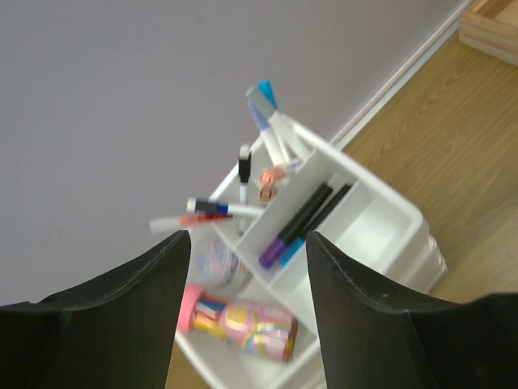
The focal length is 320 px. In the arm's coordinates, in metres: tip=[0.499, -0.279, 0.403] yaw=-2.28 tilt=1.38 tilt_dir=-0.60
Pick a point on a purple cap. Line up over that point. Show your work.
Purple cap: pixel (278, 246)
Going straight down, the gripper lands at: (398, 318)
Gap right in the picture: about -0.064 m
Gap up in the picture: about 0.050 m
Picture right, in the arm's axes = (cos(yaw), sin(yaw)) = (cos(-2.28), sin(-2.28)) = (-0.651, -0.759)
Picture up, in the arm's axes = (-sin(yaw), cos(yaw)) = (0.759, -0.651)
Move = gap right * picture right + gap up * picture up = -0.064 * (-0.651, -0.759) + 0.050 * (0.759, -0.651) = (0.080, 0.016) m
New position = tip + move = (0.499, -0.279) + (0.080, 0.016) = (0.579, -0.263) m
Length of the move = sqrt(0.080^2 + 0.016^2) = 0.082 m
Lined up to begin with (within 0.02 m)? 0.082 >= 0.02, so no
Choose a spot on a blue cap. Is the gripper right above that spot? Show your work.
Blue cap: pixel (265, 87)
Going straight down, the gripper lands at: (398, 318)
Gap right in the picture: about -0.029 m
Gap up in the picture: about 0.177 m
Picture right, in the arm's axes = (cos(yaw), sin(yaw)) = (cos(-2.28), sin(-2.28)) = (-0.651, -0.759)
Picture up, in the arm's axes = (-sin(yaw), cos(yaw)) = (0.759, -0.651)
Move = gap right * picture right + gap up * picture up = -0.029 * (-0.651, -0.759) + 0.177 * (0.759, -0.651) = (0.153, -0.093) m
New position = tip + move = (0.499, -0.279) + (0.153, -0.093) = (0.652, -0.372) m
Length of the move = sqrt(0.153^2 + (-0.093)^2) = 0.179 m
Lined up (within 0.02 m)? 0.179 >= 0.02, so no
